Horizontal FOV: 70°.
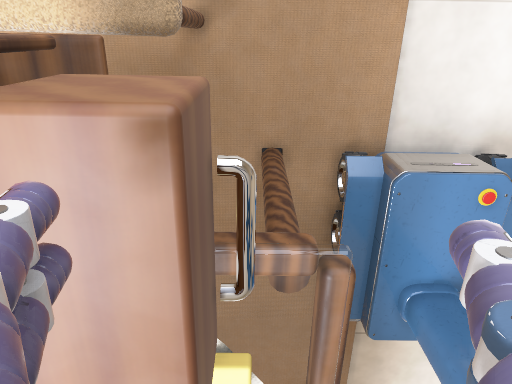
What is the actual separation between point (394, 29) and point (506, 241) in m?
1.081

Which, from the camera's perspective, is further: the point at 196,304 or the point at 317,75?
the point at 317,75

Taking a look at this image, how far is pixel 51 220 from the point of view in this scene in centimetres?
11.5

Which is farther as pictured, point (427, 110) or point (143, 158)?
point (427, 110)

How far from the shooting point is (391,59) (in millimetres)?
1062

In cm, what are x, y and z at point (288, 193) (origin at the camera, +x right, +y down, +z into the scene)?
(7.5, 0.3, 84.9)

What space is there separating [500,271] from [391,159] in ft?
3.287

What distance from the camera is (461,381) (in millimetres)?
779

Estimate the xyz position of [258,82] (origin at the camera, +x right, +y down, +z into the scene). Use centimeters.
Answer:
(0.7, -32.4, 108.5)

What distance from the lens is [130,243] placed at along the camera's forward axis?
0.596ft

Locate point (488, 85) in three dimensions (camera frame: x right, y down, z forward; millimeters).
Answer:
(700, -321, 1104)

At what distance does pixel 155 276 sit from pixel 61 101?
9.4cm

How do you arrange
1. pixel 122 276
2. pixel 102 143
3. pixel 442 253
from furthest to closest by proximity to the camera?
pixel 442 253
pixel 122 276
pixel 102 143

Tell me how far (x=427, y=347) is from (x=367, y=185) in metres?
0.435

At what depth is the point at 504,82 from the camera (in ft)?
3.610

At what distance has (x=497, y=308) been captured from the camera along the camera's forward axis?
0.259ft

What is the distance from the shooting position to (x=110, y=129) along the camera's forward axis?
0.522 feet

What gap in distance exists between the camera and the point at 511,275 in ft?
0.302

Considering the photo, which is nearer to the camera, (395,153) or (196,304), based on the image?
(196,304)

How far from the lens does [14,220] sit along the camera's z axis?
0.094 metres

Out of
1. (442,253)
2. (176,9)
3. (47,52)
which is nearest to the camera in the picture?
(47,52)

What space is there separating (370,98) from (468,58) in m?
0.299

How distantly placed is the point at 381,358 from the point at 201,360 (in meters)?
1.536
